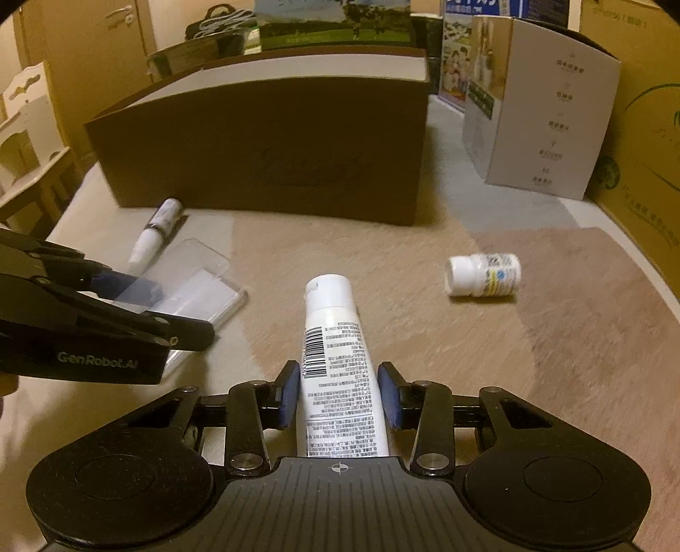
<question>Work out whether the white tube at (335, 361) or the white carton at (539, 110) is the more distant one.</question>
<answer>the white carton</answer>
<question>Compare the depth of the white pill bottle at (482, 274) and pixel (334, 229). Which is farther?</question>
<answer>pixel (334, 229)</answer>
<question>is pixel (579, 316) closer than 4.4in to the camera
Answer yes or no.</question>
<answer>no</answer>
